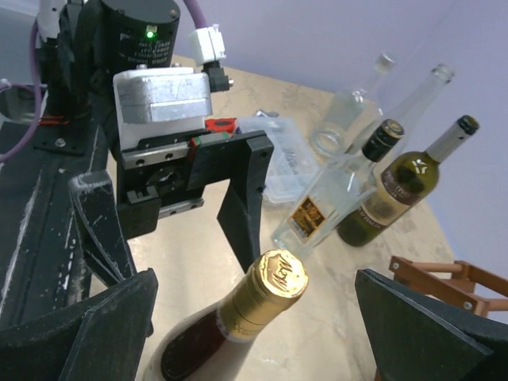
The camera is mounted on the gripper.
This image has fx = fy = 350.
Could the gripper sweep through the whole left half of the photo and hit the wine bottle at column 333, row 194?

No.

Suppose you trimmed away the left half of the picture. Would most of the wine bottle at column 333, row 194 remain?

Yes.

